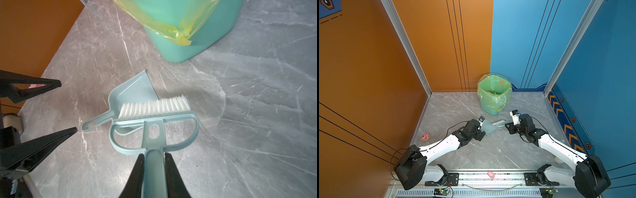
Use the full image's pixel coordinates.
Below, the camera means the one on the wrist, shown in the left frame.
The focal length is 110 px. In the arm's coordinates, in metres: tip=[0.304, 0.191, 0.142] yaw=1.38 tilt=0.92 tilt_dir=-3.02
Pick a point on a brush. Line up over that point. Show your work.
Brush: at (154, 108)
Spot straight below the gripper: (153, 159)
Error right in the image ≈ -0.012 m
Error up in the image ≈ 0.053 m
Image right, in the arm's axes = (cos(yaw), sin(yaw)) = (cos(1.38), sin(1.38)) = (0.190, 0.982)
Image up, in the arm's axes = (-sin(yaw), cos(yaw)) = (-0.982, 0.190)
Move = error right * image right + error up * image up = -0.012 * (0.190, 0.982) + 0.053 * (-0.982, 0.190) = (-0.054, -0.002) m
Goal = tip + move = (0.304, 0.191) + (-0.054, -0.002) = (0.250, 0.189) m
Length of the move = sqrt((-0.054)^2 + (-0.002)^2) = 0.054 m
Already lined up (within 0.02 m)? 0.054 >= 0.02, so no
